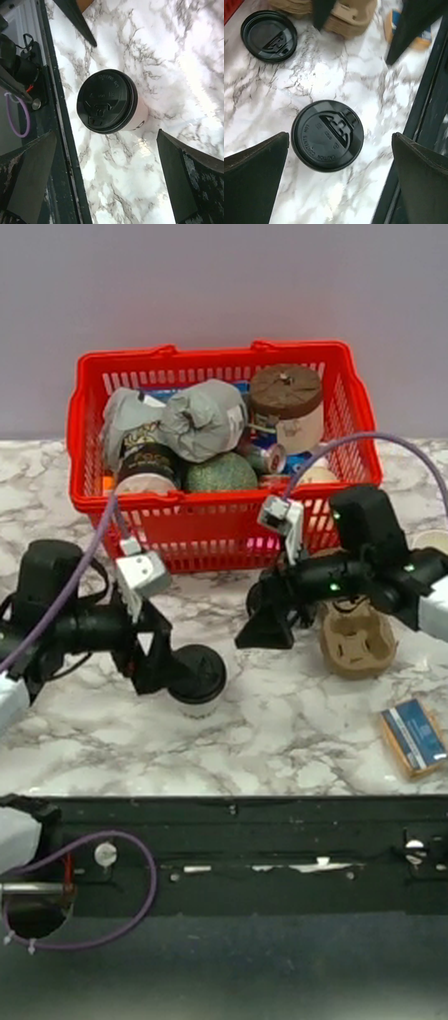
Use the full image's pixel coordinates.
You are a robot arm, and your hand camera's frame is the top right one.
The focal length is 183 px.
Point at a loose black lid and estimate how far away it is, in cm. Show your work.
Position in the image: (268, 36)
Endpoints: (253, 54), (286, 17)
Span in pixels = √((286 - 253)² + (54 - 17)²) = 50 px
True span ≈ 9.1 cm
Depth = focal length · true span / span in pixels = 183 · 9.1 / 50 = 33.3 cm
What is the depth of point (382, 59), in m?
0.408
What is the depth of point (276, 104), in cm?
32.3
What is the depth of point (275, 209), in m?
0.284
